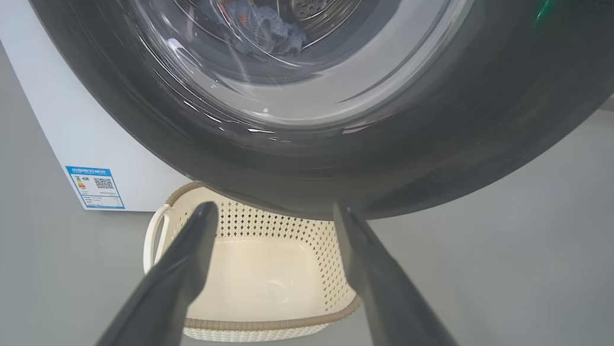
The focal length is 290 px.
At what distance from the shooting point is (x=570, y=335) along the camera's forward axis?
21.37 inches

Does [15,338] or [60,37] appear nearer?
[60,37]

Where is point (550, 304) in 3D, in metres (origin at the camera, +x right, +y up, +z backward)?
(0.468, -0.252, -0.583)

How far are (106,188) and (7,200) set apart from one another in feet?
0.71

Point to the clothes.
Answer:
(252, 23)

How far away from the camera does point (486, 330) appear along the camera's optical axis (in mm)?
516

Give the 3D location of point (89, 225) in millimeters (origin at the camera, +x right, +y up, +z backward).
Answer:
(-384, -94, -478)

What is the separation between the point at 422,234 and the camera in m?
0.63

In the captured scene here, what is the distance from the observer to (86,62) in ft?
0.86

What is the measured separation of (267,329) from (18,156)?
62.0 cm

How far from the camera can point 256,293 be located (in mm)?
476

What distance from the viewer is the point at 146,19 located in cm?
27.8

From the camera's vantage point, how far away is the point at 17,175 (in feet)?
1.64

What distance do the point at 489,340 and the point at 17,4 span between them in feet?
2.58

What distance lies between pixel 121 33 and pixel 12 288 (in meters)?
0.42

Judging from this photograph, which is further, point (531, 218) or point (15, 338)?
point (531, 218)

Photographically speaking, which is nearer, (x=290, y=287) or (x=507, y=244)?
(x=290, y=287)

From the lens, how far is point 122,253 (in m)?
0.46
